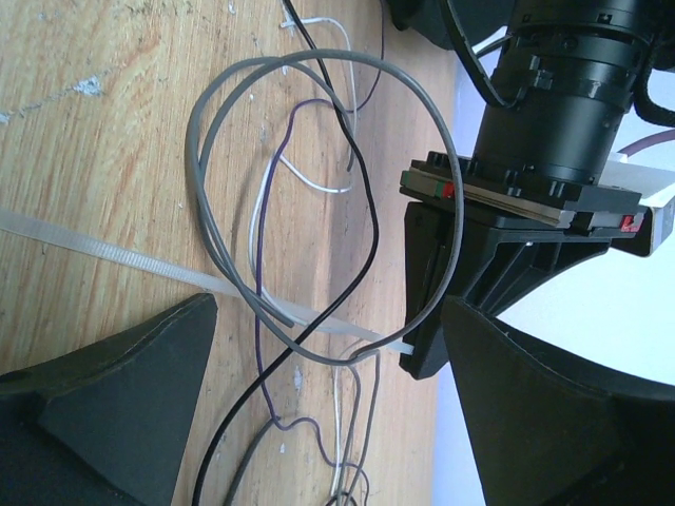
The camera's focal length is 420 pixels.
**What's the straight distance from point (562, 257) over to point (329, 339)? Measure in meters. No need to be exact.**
0.14 m.

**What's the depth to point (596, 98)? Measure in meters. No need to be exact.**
0.16 m.

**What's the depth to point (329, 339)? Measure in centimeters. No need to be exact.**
26 cm.

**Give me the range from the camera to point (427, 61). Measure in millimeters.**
467 mm.

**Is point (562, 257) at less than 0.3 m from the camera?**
Yes.

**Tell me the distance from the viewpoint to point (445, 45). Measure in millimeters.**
419 mm.

